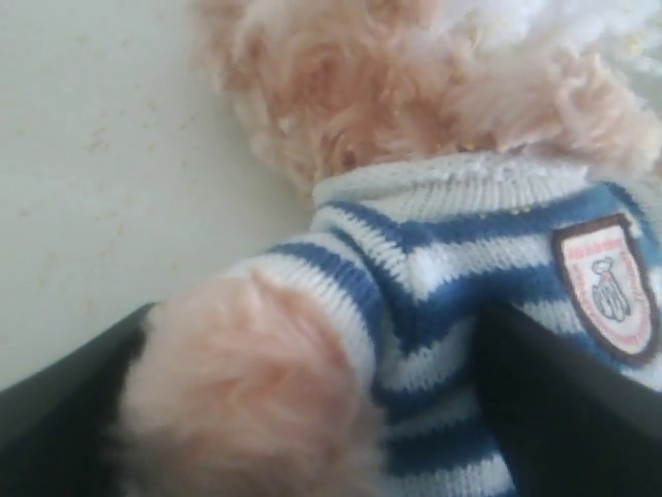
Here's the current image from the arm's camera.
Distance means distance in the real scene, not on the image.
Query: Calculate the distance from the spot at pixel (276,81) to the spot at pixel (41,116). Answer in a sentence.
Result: distance from the spot at pixel (276,81) to the spot at pixel (41,116) is roughly 3.5 inches
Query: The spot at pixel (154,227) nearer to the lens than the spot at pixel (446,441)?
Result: No
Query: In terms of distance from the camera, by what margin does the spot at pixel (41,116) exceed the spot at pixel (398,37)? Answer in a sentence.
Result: From the camera, the spot at pixel (41,116) is more distant than the spot at pixel (398,37) by 1.7 inches.
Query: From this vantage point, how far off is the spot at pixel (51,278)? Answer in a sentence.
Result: From the look of it, the spot at pixel (51,278) is 6.7 inches from the camera.
